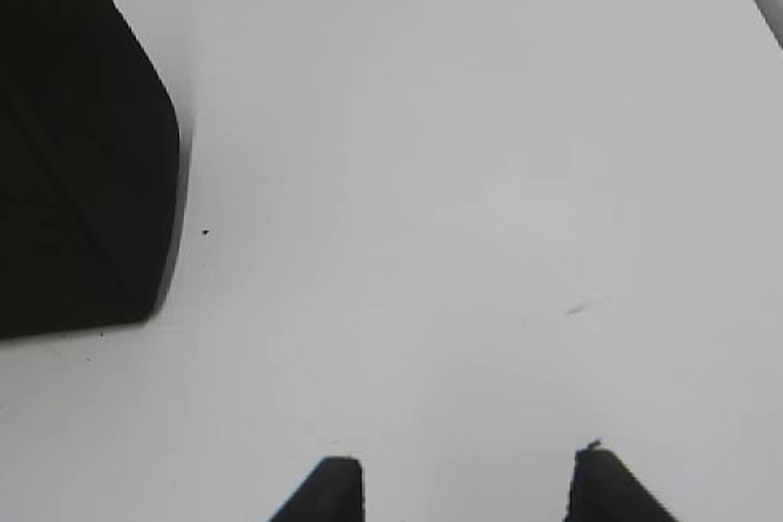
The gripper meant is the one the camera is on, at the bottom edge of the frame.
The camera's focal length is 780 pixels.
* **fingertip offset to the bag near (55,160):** 14.5 centimetres left, then 1.9 centimetres up, then 19.5 centimetres forward.
